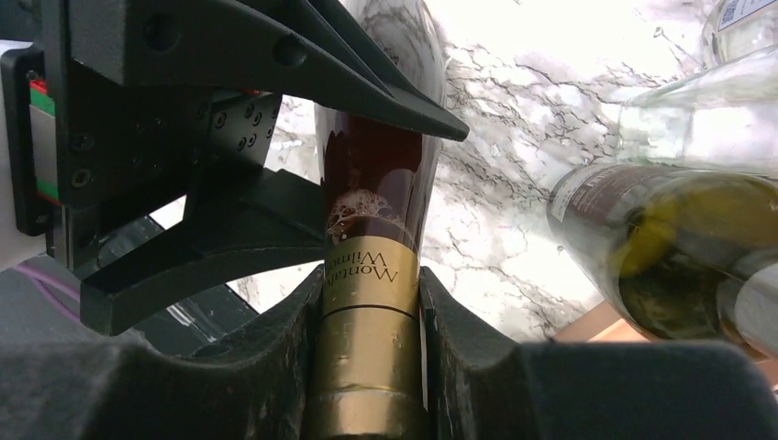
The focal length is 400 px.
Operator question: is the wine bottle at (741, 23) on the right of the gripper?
Yep.
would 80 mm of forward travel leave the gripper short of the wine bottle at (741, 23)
Yep.
